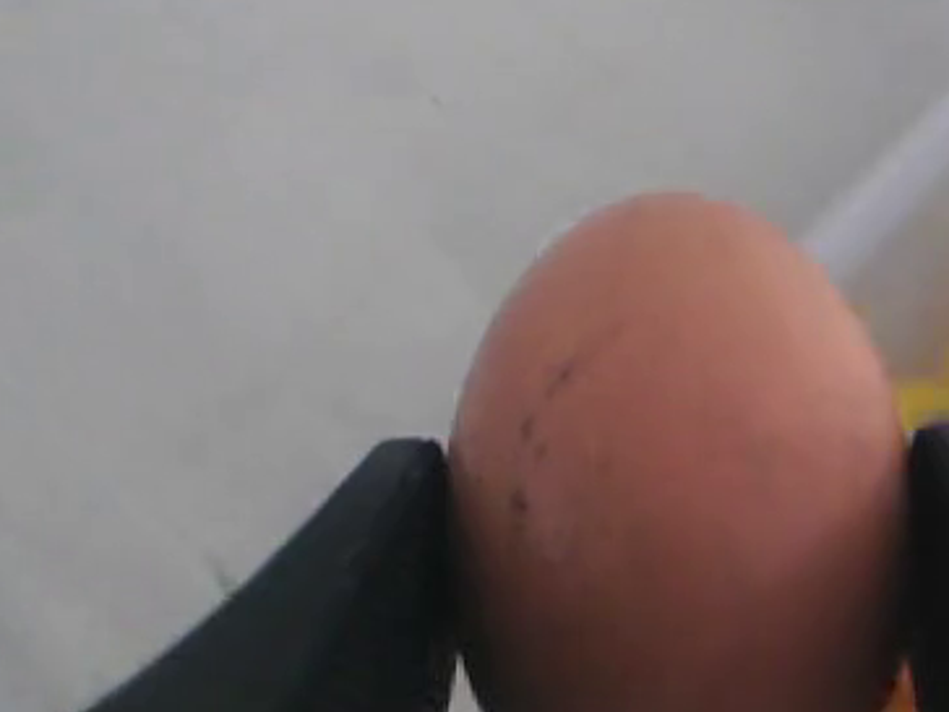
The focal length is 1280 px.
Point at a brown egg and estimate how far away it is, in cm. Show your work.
Location: (676, 449)
Endpoints: (457, 521), (903, 521)
Apparent size = 903 - 457 = 446 px
Actual size ≈ 3.6 cm
Depth = focal length · actual size / apparent size = 1280 · 3.6 / 446 = 10.3 cm
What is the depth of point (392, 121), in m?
0.33
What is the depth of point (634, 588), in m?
0.10
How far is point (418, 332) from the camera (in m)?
0.31
